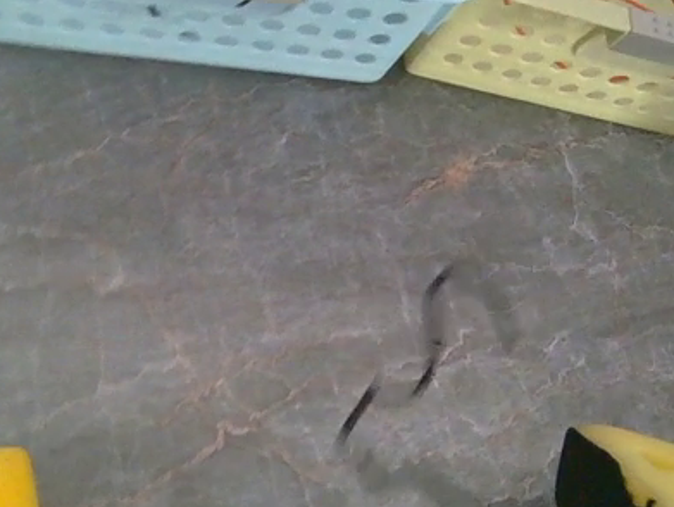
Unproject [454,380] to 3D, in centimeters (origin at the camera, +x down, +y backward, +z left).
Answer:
(5.1, -28.1, -4.7)

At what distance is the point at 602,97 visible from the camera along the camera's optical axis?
1.047 feet

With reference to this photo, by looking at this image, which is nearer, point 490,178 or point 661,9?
point 490,178

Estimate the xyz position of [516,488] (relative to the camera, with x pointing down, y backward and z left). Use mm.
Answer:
(92, -276, -70)

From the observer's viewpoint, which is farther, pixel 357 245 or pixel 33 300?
pixel 357 245

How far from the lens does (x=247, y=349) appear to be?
25.6cm

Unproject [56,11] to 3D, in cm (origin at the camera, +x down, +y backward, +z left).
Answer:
(-8.8, -23.4, 10.2)

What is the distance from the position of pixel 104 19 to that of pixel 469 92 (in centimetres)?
17.1

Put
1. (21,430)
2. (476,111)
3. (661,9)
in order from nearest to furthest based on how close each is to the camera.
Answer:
(21,430)
(476,111)
(661,9)

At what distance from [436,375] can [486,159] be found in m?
0.104

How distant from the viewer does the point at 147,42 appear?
259 millimetres

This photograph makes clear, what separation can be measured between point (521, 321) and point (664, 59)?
0.119 m

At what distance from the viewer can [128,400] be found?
0.779 ft

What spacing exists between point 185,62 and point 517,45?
14.0cm

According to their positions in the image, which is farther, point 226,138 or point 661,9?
point 661,9

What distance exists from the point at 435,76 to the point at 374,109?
0.034 meters

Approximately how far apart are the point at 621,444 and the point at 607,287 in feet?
0.814

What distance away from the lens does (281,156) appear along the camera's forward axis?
283mm

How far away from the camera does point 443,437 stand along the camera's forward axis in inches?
10.73

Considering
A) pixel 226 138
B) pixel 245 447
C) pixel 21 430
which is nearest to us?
pixel 21 430

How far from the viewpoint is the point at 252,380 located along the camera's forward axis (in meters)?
0.254

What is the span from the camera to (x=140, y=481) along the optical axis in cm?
23.2

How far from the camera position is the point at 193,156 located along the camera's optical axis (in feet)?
0.886
